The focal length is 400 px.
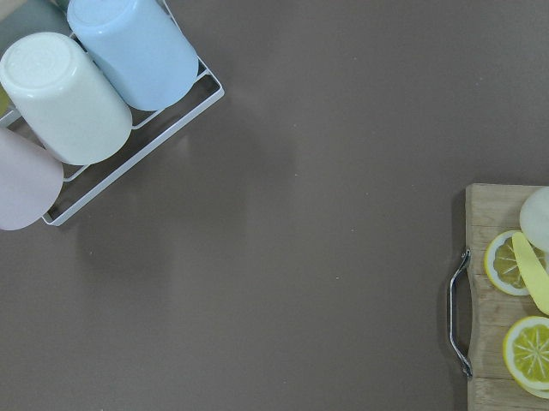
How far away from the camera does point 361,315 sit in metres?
0.38

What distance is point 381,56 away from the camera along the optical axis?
16.33 inches

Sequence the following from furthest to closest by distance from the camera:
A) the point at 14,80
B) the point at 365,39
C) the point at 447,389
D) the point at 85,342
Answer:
1. the point at 365,39
2. the point at 85,342
3. the point at 447,389
4. the point at 14,80

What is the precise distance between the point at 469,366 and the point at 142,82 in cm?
36.7

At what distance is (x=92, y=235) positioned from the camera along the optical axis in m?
0.41

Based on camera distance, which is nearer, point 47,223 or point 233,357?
point 233,357

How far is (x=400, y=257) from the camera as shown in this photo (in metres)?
0.38

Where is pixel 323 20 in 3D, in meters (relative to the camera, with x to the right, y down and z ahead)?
(0.052, -0.201, 0.426)

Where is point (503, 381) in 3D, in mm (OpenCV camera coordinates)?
(197, 150, 342)

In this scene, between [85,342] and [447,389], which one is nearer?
[447,389]

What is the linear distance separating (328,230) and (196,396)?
201mm

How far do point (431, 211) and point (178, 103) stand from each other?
0.921ft

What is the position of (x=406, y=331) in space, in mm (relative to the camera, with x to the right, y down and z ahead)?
(122, 115, 371)

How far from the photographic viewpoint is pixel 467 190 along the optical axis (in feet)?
1.24

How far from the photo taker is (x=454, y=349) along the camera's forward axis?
36.4cm

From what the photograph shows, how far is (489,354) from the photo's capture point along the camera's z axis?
0.35 m

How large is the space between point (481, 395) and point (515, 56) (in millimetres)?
329

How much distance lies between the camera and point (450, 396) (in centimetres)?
35.9

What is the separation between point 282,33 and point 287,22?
1.4 cm

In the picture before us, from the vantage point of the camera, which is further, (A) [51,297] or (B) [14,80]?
(A) [51,297]

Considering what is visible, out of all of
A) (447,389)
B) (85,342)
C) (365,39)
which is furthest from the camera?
(365,39)

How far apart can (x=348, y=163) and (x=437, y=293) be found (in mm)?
149

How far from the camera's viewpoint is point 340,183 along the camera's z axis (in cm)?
39.7
